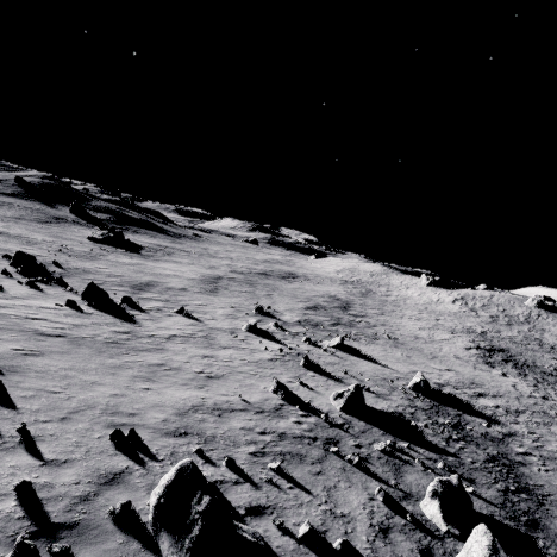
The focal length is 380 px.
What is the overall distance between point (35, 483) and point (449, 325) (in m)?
55.5

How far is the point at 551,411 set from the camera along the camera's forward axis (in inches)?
1053

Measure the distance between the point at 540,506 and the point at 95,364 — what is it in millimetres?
16332

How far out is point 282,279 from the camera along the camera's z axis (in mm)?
68844

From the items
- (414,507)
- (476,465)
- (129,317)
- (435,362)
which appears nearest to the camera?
(414,507)

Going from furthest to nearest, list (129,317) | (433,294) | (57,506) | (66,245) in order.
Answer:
(433,294), (66,245), (129,317), (57,506)

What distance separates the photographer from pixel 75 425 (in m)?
9.58

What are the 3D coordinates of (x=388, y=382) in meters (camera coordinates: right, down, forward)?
(6.73, 6.29, 23.49)

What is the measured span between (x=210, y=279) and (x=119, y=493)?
42638mm

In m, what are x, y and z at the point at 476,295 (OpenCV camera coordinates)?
(40.83, 3.45, 77.68)

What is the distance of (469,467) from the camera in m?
14.9

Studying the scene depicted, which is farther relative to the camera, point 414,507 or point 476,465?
point 476,465

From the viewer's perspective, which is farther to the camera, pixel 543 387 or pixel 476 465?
pixel 543 387

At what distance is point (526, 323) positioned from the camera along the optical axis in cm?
6407

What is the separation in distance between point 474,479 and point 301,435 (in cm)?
654

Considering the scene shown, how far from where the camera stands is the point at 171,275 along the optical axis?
4548cm

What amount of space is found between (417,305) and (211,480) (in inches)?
2544

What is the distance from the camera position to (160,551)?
259 inches

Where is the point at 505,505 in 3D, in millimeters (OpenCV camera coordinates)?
(7428, 7378, 12779)

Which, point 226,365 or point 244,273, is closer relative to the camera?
point 226,365

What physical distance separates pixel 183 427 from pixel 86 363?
509 cm

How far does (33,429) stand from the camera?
887 centimetres

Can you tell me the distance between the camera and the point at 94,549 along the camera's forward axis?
20.3 ft
